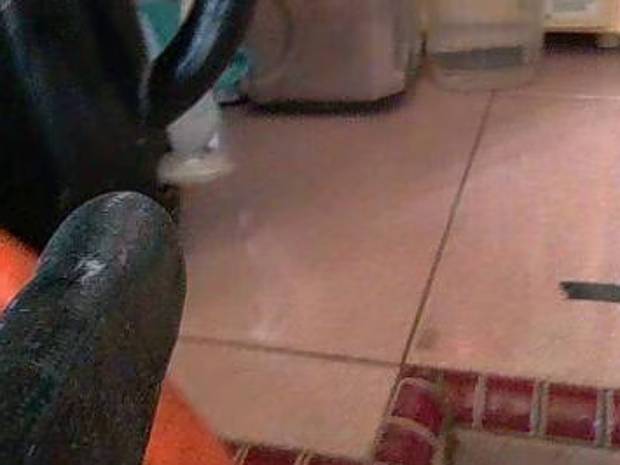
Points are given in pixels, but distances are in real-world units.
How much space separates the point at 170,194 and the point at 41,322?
25.0cm

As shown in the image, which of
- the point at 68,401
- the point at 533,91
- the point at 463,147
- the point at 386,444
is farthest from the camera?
the point at 533,91

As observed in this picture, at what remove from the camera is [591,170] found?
0.367 meters

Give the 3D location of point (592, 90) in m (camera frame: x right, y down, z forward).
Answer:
(0.198, -0.099, 0.473)

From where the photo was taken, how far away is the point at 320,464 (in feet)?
0.715

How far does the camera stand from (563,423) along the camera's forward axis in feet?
0.738

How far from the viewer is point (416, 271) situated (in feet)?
0.996

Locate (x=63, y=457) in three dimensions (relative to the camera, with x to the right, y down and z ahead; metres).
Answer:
(-0.022, 0.020, 0.066)

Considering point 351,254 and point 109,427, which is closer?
point 109,427

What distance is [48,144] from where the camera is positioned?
10.56 inches

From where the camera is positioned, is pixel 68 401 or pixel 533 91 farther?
pixel 533 91

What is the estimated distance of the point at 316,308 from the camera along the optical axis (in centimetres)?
28.8

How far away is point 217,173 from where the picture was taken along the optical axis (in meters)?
0.320

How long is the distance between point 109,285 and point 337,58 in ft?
1.295

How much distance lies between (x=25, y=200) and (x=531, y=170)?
0.251m

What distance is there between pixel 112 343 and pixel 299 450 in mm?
158

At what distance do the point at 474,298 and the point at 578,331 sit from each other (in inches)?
1.73

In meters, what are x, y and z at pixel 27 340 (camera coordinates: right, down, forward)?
(-0.027, 0.010, 0.071)

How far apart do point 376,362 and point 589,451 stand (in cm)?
7.8

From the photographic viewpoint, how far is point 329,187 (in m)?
0.383

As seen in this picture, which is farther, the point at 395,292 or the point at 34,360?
the point at 395,292

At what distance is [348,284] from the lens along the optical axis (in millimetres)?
302

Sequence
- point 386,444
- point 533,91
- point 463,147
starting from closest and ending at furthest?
point 386,444, point 463,147, point 533,91
